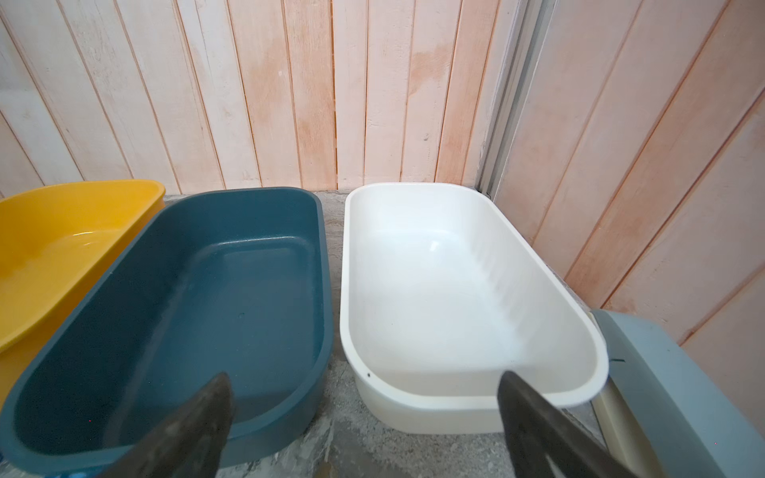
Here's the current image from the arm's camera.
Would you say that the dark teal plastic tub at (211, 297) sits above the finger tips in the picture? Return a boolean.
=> True
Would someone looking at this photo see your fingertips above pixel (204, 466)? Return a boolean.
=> True
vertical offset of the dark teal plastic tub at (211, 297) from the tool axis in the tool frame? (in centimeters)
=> down: 8.3
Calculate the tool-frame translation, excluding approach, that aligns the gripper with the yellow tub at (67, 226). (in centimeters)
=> left: 36.1; down: 5.2
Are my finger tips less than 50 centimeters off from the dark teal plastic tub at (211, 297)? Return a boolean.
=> True
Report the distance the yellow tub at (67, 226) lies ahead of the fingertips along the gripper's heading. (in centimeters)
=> 23.9
